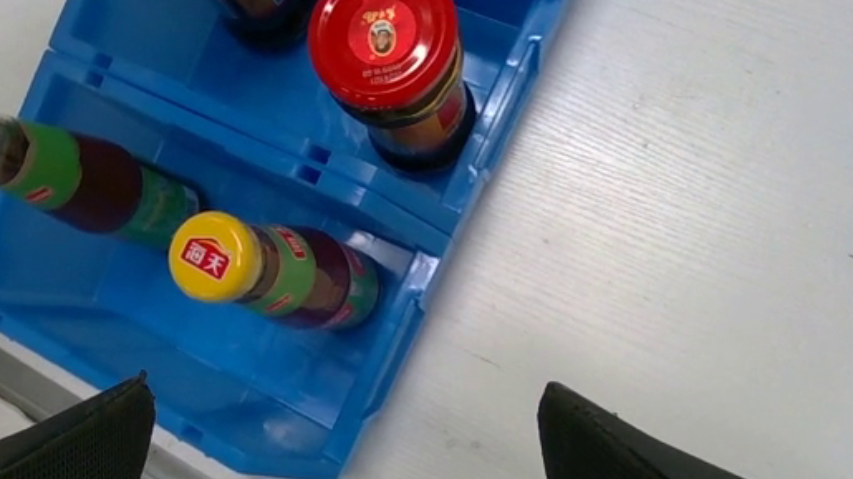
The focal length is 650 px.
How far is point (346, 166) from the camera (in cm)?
31.0
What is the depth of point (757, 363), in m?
0.37
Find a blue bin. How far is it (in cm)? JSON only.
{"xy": [144, 73], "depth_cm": 33.9}
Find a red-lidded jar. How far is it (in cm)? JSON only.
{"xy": [383, 35], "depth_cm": 27.9}
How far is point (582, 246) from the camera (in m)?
0.39
